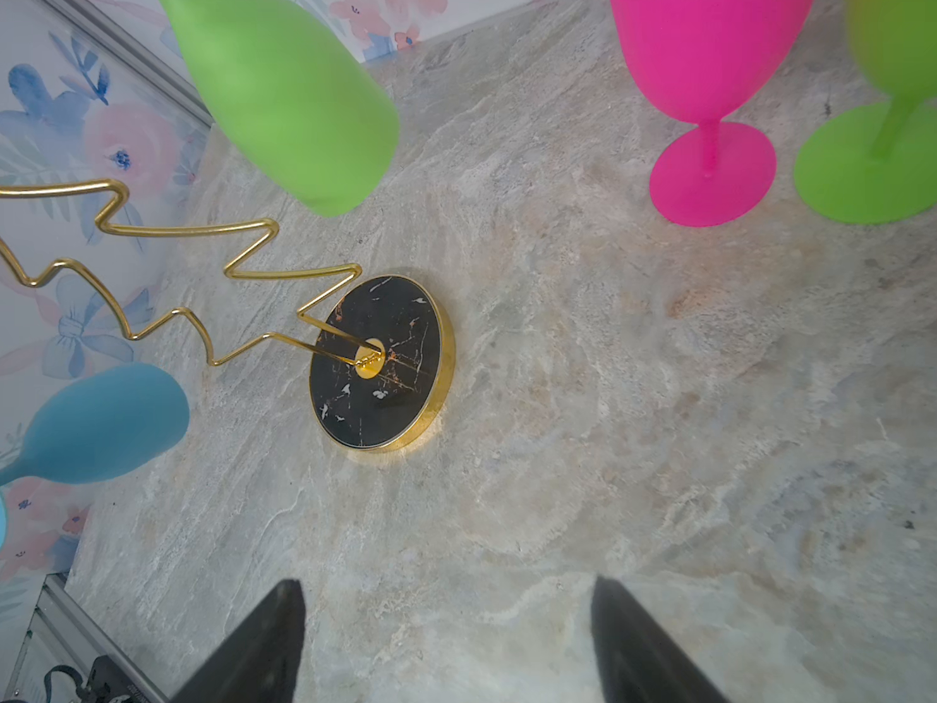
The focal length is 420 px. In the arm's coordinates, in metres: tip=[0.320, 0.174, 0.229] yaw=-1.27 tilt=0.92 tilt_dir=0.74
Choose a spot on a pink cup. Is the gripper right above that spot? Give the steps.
Pink cup: pixel (708, 35)
Where the gripper would land: (606, 548)
Gap right in the image ≈ 0.088 m
Gap up in the image ≈ 0.188 m
Image right, in the arm's axes = (cos(yaw), sin(yaw)) = (cos(-1.27), sin(-1.27)) = (0.296, -0.955)
Image up, in the arm's axes = (-sin(yaw), cos(yaw)) = (0.955, 0.296)
Move = gap right × image right + gap up × image up = 0.088 × (0.296, -0.955) + 0.188 × (0.955, 0.296) = (0.206, -0.028) m
Target = tip + move = (0.320, 0.174) + (0.206, -0.028) = (0.526, 0.146) m
Distance to move = √(0.206² + (-0.028)²) = 0.208 m
Lined up (within 0.02 m)? 0.208 ≥ 0.02, so no
